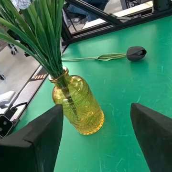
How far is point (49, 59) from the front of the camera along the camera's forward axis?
0.627ft

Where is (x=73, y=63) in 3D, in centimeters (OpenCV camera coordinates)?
(-4.1, -7.6, 51.5)

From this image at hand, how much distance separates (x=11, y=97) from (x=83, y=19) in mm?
1848

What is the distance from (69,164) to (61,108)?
21.0 centimetres

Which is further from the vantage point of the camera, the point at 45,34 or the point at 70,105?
the point at 70,105

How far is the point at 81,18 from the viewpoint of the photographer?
7.807 feet

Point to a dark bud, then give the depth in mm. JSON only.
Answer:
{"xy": [136, 53], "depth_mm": 365}

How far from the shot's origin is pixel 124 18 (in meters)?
0.537

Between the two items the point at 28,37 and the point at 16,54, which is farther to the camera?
the point at 16,54

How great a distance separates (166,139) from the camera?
2.70 inches

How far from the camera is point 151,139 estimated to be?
0.264 ft

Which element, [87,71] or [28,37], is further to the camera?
[87,71]

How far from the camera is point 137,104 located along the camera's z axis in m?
0.102

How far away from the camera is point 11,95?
93.2cm

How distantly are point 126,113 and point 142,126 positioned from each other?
20.9 centimetres

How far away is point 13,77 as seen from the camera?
2938 millimetres

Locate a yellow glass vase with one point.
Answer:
[79, 107]

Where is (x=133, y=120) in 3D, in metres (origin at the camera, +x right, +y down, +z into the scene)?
(0.030, 0.022, 0.101)
